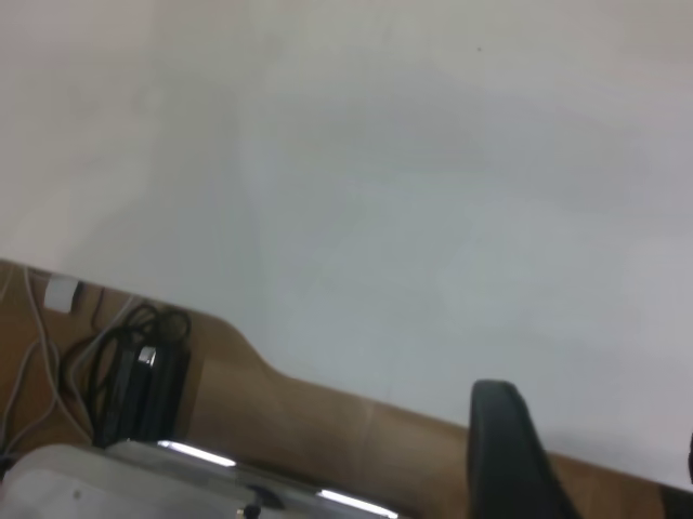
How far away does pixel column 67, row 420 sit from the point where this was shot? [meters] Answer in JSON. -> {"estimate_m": 1.621}
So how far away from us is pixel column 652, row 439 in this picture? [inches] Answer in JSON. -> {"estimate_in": 14.8}
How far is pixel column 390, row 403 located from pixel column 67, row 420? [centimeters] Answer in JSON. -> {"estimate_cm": 143.3}
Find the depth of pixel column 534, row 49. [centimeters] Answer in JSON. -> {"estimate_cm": 43.8}
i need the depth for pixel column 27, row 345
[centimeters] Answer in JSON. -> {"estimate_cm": 168.6}
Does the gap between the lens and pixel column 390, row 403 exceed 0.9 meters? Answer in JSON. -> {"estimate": false}
